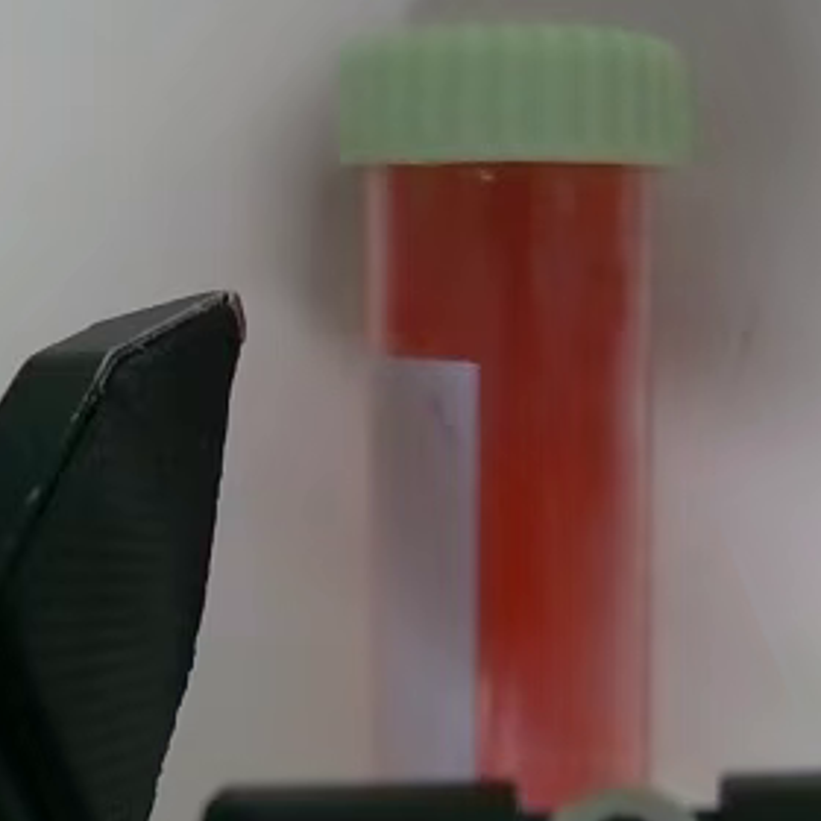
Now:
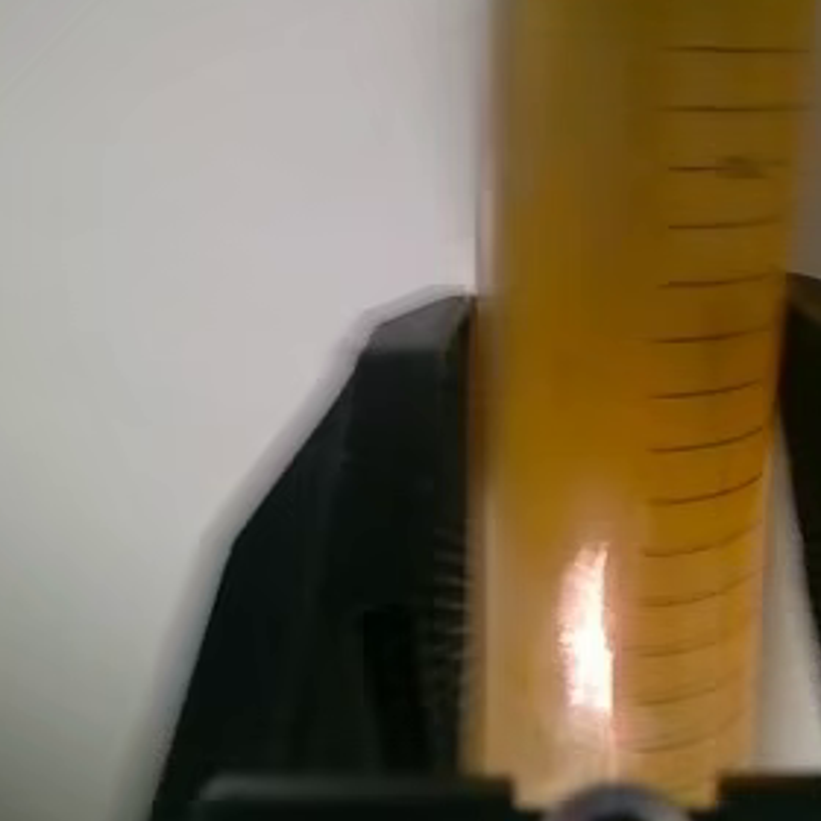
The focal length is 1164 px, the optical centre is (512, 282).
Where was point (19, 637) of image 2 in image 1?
out of view
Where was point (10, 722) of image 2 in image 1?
out of view
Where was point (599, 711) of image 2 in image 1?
out of view
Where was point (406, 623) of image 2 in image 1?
on the gripper
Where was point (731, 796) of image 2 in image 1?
on the gripper
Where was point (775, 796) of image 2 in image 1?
on the gripper
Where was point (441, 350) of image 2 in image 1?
on the gripper
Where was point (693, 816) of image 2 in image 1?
on the gripper
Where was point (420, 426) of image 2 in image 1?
on the gripper
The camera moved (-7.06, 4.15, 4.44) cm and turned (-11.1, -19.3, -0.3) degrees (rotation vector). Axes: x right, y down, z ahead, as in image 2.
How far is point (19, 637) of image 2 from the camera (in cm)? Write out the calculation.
In image 1: out of view, so can't triangulate
Estimated depth: about 16.2 cm
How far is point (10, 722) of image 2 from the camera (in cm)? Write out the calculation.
In image 1: out of view, so can't triangulate
Estimated depth: about 16.5 cm
